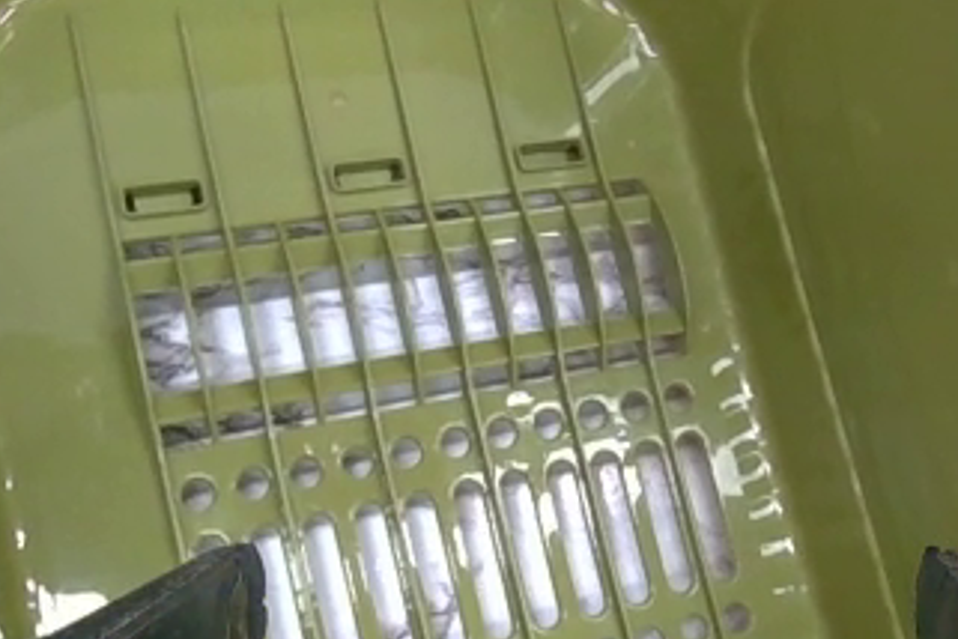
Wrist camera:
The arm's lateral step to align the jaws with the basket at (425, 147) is 6.3 cm left.
